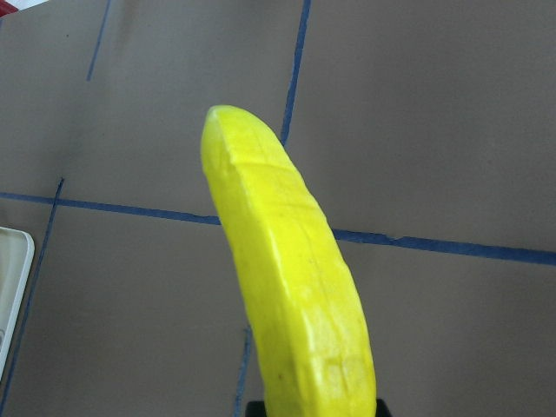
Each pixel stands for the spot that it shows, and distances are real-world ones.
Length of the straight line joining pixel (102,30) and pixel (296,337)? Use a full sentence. Taking depth into account, pixel (102,30) and pixel (296,337) are 721 mm apart.
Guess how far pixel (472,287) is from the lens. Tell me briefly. Pixel (472,287) has a depth from the camera of 320 mm.
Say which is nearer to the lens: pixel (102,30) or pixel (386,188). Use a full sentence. Of pixel (102,30) and pixel (386,188), the one in front from the camera's view is pixel (386,188).
